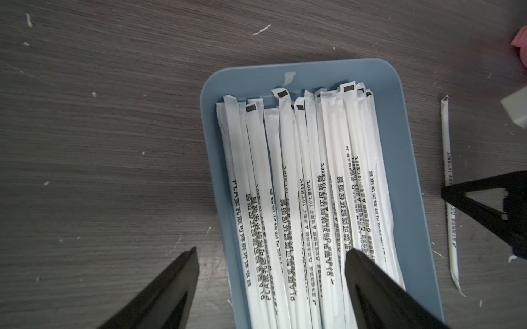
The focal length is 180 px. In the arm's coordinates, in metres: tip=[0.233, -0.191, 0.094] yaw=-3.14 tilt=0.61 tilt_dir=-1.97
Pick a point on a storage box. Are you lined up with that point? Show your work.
Storage box: pixel (246, 82)
Where the gripper would land if lowered straight down: (245, 227)
Gap right in the picture: about -0.003 m
Gap up in the picture: about 0.119 m
Picture right, in the arm's axes = (cos(yaw), sin(yaw)) = (cos(-3.14), sin(-3.14)) = (-1.000, -0.002)
Picture up, in the arm's axes = (-sin(yaw), cos(yaw)) = (0.002, -1.000)
Move = gap right * picture right + gap up * picture up = -0.003 * (-1.000, -0.002) + 0.119 * (0.002, -1.000) = (0.003, -0.119) m
New position = tip + move = (0.233, -0.191) + (0.003, -0.119) = (0.236, -0.310) m
Distance to move = sqrt(0.003^2 + (-0.119)^2) = 0.119 m
Lined up (within 0.02 m)? 0.119 >= 0.02, so no
